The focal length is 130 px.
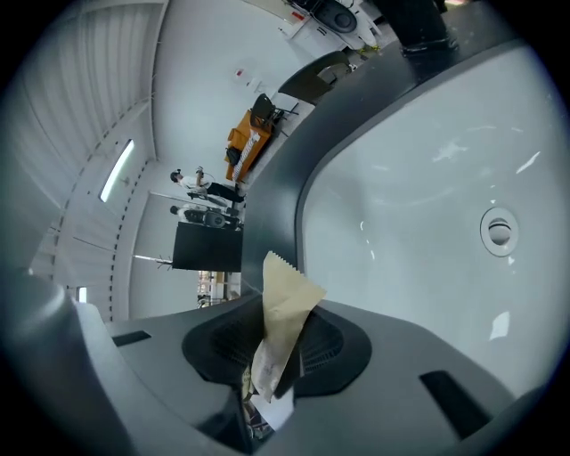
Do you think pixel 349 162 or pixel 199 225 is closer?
pixel 349 162

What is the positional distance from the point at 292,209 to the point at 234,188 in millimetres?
4167

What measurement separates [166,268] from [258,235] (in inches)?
153.92

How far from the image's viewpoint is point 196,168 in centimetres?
347.7

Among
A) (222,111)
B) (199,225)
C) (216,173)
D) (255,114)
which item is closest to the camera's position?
(199,225)

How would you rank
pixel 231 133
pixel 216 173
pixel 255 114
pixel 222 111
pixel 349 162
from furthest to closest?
1. pixel 216 173
2. pixel 231 133
3. pixel 222 111
4. pixel 255 114
5. pixel 349 162

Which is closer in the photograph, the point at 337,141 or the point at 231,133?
the point at 337,141

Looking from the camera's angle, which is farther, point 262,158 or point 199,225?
point 262,158

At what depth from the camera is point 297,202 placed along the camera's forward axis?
162 mm

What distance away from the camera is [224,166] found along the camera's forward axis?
3523mm

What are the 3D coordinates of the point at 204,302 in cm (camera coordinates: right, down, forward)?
(-185.0, 175.8, 272.6)

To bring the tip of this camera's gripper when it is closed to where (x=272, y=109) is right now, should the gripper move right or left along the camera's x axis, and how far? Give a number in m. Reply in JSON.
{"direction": "left", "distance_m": 0.142}

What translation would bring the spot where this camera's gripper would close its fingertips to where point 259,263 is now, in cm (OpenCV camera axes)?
(-3.0, 0.4, 10.9)

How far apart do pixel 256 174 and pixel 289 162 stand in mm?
2841

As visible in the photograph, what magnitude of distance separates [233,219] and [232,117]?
222.9 cm

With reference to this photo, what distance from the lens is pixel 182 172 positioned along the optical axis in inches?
127.58

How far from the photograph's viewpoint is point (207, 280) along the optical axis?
3166 mm

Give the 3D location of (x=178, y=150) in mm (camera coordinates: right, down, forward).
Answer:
(-2730, -2079, 2743)

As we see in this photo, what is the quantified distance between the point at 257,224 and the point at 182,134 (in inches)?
151.76

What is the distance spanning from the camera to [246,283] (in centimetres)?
24.3

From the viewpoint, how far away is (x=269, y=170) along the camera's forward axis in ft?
0.827

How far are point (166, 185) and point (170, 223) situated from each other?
1.066m

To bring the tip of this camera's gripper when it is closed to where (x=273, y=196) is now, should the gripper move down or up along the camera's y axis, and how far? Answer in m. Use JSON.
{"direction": "up", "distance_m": 0.106}

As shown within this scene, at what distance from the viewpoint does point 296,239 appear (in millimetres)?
152

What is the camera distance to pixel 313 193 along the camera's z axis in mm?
152

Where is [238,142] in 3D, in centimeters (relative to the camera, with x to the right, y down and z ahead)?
(-97.5, -193.4, 262.9)

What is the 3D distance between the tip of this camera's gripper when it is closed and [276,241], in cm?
8.7
